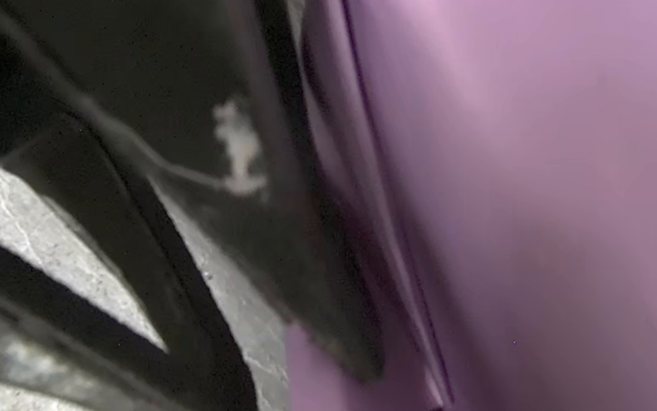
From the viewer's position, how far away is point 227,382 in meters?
0.098

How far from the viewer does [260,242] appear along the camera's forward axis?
6.7 centimetres

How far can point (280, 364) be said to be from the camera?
16.1 centimetres

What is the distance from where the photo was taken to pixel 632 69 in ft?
0.249

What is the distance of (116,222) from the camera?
4.00 inches

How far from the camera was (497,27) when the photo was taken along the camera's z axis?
75 mm

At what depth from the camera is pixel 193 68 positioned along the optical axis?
53mm

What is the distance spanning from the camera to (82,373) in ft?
0.243

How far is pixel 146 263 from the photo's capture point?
0.101 m
